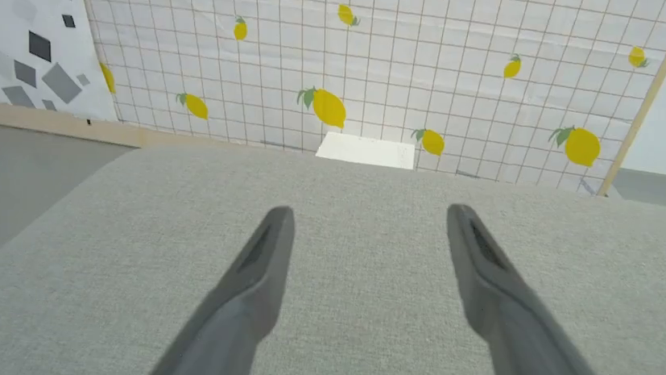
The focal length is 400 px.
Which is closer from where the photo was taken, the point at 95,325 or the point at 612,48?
the point at 95,325

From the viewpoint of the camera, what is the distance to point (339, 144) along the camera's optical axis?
93.7cm

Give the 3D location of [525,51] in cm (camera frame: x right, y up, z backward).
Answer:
(38.9, 27.8, -78.0)

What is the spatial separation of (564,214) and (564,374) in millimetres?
371

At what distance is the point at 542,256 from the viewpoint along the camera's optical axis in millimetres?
325

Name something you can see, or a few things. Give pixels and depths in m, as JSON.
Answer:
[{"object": "lemon-patterned grid panel", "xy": [366, 35], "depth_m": 0.830}]

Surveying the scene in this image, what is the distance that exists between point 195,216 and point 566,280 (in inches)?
12.49

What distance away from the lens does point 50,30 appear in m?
0.966

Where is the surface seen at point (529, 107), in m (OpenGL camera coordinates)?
(0.427, 0.175, -0.839)

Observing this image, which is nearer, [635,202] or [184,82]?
[635,202]

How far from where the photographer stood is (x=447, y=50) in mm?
813

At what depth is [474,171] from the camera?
0.943 m

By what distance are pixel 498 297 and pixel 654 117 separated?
1.196 metres

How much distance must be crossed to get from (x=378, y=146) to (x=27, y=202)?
0.834 meters

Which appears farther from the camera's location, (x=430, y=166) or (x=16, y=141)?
(x=16, y=141)

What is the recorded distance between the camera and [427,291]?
28.8 centimetres

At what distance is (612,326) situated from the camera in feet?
0.869

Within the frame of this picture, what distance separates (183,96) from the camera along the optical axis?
1.002 m
